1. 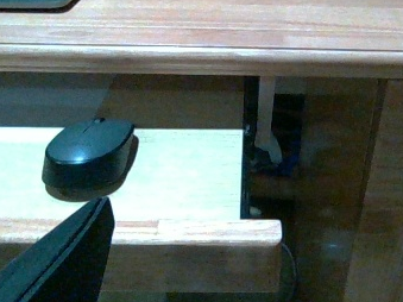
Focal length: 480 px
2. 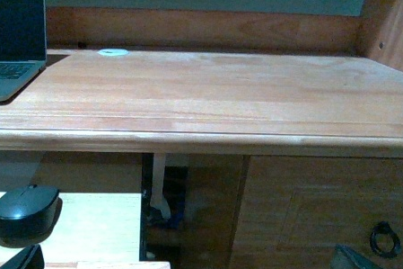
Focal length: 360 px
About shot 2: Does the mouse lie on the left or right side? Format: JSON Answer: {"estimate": "left"}
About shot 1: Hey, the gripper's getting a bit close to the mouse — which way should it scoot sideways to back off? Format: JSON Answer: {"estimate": "right"}
